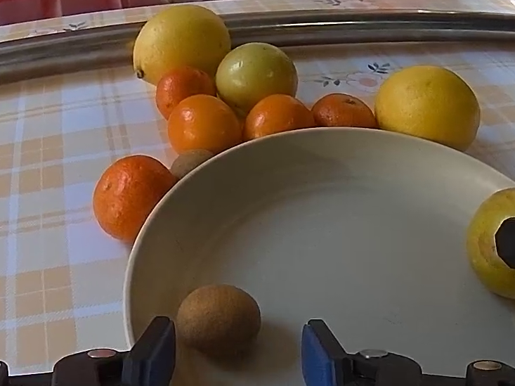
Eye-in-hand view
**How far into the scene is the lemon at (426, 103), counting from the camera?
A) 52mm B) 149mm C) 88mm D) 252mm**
D

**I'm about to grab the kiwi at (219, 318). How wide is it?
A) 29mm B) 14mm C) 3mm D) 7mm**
A

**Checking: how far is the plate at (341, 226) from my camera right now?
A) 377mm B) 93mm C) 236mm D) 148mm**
C

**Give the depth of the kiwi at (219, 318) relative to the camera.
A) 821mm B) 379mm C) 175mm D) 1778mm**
C

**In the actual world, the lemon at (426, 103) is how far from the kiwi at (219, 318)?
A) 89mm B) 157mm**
B

